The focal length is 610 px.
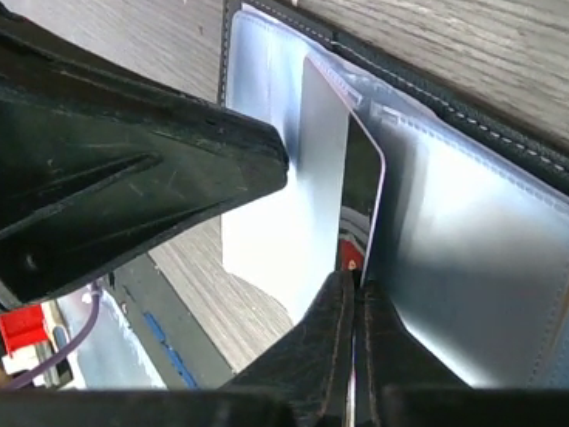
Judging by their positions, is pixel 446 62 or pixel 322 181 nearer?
pixel 446 62

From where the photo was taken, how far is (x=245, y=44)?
186 mm

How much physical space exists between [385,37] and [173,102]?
6.0cm

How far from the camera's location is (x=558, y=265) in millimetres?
105

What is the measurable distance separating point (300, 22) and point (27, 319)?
3.473ft

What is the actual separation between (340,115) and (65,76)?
0.218ft

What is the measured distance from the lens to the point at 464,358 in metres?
0.133

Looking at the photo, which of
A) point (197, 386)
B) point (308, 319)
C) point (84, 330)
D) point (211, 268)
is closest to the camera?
point (308, 319)

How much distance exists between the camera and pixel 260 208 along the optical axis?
0.206m

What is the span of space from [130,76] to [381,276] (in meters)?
0.084

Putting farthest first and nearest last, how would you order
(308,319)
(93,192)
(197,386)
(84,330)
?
(84,330) > (197,386) > (93,192) > (308,319)

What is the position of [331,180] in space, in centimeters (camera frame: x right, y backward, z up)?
(1.3, -16.1, 0.9)

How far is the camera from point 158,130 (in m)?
0.158

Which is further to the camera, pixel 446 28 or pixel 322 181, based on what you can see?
pixel 322 181

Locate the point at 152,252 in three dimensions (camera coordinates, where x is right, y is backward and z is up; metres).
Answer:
(-0.079, -0.383, -0.024)

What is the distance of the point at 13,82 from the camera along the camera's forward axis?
140 mm

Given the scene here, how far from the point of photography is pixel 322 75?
0.513 feet

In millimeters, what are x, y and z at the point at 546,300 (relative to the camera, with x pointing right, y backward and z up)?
(49, -109, -17)

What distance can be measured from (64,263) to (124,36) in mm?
173

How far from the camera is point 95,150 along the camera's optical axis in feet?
0.523

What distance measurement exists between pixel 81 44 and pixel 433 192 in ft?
1.049

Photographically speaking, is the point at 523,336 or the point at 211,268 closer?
the point at 523,336

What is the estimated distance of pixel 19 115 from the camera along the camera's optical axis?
0.150 m
